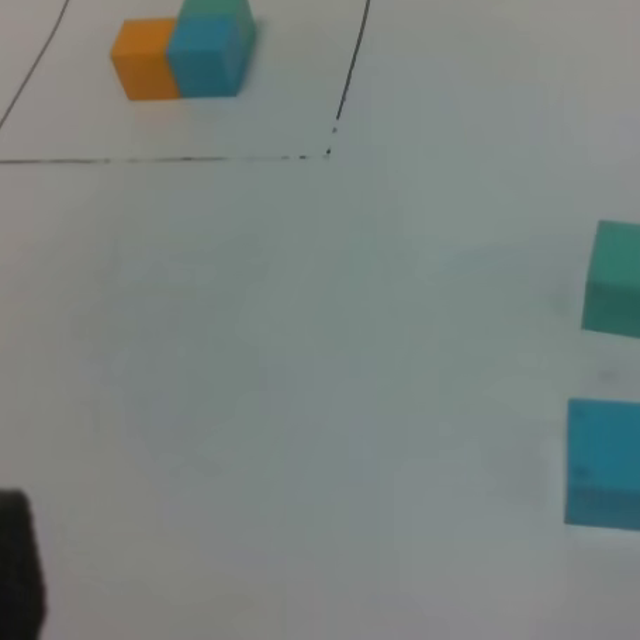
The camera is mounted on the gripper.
To set a cup down as far from the teal-green cube at (635, 263) as possible, which side of the image should it go on, left or right? Answer: Left
Reading the photo as a north-up map, which of the blue block at (619, 442) or the teal-green cube at (635, 263) would you reach first when walking in from its southern edge? Answer: The blue block
To get closer to the teal-green cube at (635, 263), which way should the gripper slide sideways in the camera's view, right or left? Answer: Right
